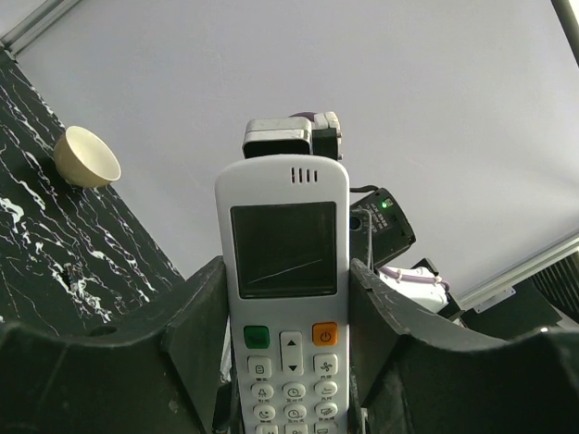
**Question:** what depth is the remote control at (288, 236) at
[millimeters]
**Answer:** Close to 125 mm.

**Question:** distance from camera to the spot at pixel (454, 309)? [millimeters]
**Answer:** Close to 502 mm.

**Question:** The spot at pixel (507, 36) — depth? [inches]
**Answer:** 28.9 in or so.

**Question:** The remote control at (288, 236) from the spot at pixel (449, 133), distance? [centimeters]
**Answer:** Around 76.9 cm.

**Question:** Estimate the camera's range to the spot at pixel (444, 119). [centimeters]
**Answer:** 77.6 cm, roughly.

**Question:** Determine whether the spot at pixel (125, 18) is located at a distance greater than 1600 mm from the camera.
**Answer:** No.

